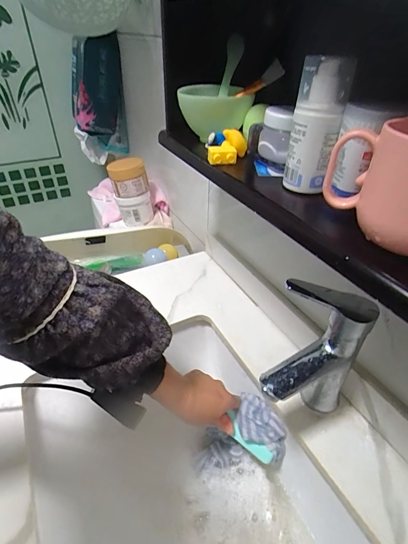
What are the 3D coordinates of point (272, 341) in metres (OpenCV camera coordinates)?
(0.112, 0.113, 0.529)

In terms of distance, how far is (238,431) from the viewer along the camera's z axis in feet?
1.576

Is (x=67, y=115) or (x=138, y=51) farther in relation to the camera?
(x=67, y=115)

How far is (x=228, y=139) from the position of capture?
402mm

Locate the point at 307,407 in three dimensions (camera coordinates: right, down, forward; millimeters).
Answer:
(141, 184, 443)

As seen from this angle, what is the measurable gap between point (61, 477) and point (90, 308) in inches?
10.85

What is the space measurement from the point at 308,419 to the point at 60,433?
352 millimetres

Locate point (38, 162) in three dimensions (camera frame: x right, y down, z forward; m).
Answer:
(-0.615, -0.405, 1.207)

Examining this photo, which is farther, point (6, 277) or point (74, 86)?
point (74, 86)

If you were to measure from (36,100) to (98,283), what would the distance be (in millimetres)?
1081

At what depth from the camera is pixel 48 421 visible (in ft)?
1.550

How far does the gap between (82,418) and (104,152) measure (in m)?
0.897

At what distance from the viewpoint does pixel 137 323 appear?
0.386 m

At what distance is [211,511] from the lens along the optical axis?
0.452 metres

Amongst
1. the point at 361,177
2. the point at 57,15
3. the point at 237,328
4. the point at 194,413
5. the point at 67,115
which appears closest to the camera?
the point at 361,177

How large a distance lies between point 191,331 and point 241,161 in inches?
12.56

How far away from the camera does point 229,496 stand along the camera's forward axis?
1.522 ft

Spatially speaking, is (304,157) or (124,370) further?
(124,370)

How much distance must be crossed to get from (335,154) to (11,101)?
1.205m

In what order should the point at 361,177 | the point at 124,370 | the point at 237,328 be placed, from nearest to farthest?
the point at 361,177 < the point at 124,370 < the point at 237,328

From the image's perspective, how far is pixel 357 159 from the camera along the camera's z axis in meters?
0.276

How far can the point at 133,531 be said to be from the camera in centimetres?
42.5

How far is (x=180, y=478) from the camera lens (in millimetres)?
484
